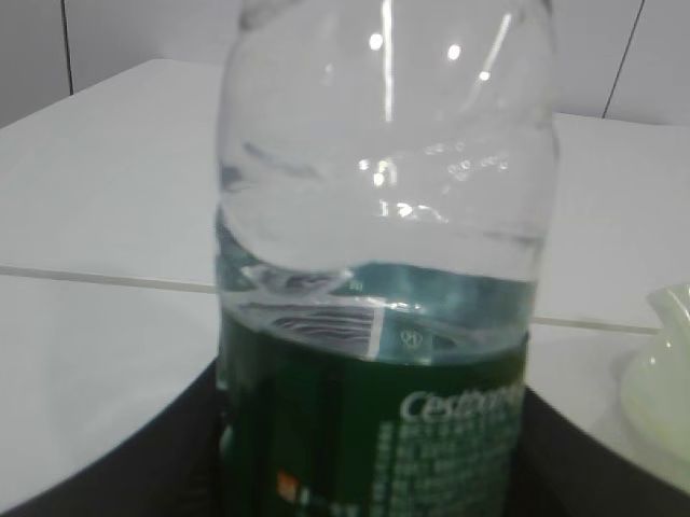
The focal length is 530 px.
Estimate the camera's range to point (155, 281).
[A] 349 mm
[B] 118 mm
[C] 170 mm
[D] 243 mm

D

Is point (86, 248) at less than 200 mm from the camera?
[A] Yes
[B] No

B

Estimate the distance between the camera and point (219, 42).
[A] 749 mm
[B] 6810 mm
[C] 1563 mm
[D] 3262 mm

A

Is point (9, 397) set back farther from the camera than point (106, 332)?
[A] No
[B] Yes

A

Give the depth of point (90, 152) relative to the camera.
[A] 542 mm
[B] 382 mm
[C] 269 mm

B

distance camera point (622, 240)
[A] 81 mm
[B] 172 mm
[C] 363 mm

C

how far away is point (9, 397) from point (86, 248)
[A] 104 mm
[B] 72 mm

A

